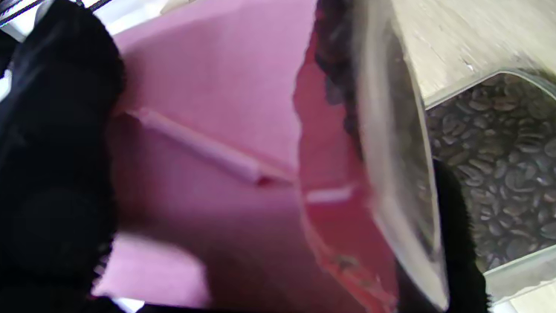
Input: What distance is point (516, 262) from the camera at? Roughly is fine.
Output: 8 inches
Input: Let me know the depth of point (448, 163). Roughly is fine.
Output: 8 inches
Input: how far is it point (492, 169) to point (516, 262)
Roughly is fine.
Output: 2 inches
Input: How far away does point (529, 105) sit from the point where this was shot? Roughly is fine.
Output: 8 inches
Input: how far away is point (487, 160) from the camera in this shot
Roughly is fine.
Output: 8 inches
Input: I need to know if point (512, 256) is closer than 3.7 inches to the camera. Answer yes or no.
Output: no
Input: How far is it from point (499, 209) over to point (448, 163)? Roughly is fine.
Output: 1 inch
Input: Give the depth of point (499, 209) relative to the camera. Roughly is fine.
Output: 8 inches
